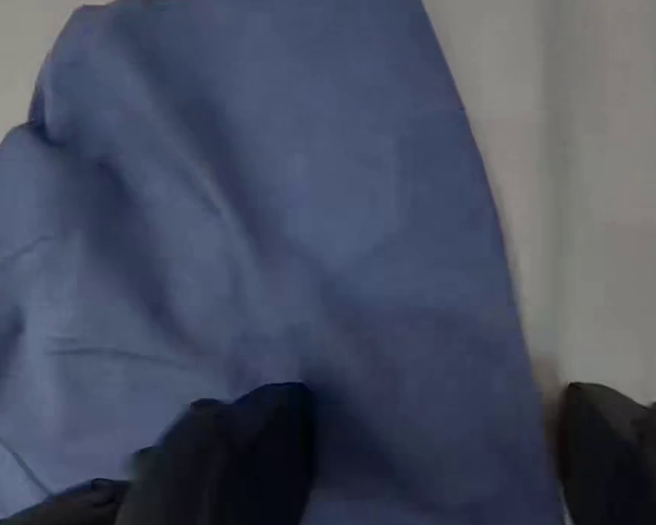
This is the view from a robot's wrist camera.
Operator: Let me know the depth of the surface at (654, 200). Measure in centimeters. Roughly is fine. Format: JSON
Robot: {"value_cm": 10}
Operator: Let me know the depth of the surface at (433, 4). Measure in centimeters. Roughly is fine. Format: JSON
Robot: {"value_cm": 12}
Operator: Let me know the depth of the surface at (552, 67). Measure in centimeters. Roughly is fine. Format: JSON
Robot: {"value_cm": 11}
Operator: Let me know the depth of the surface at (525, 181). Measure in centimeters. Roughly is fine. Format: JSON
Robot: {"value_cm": 11}
